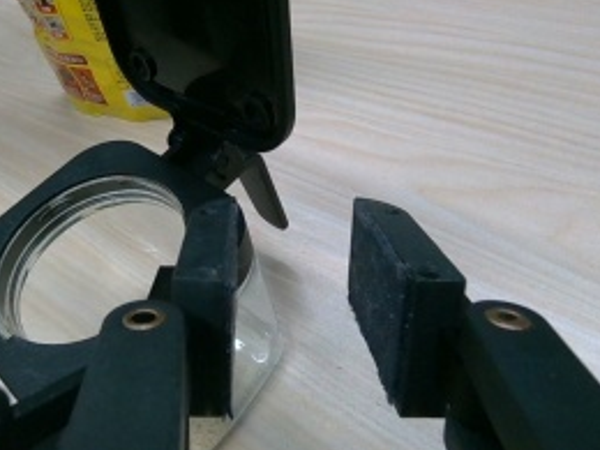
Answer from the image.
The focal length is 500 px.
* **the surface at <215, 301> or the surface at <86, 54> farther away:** the surface at <86, 54>
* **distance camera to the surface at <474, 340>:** 70 mm
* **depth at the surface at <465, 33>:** 311 mm
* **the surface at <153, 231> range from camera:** 245 mm
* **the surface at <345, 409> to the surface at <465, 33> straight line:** 238 mm
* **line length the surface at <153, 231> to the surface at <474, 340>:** 200 mm
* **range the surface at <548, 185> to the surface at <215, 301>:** 203 mm
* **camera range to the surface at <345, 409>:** 184 mm
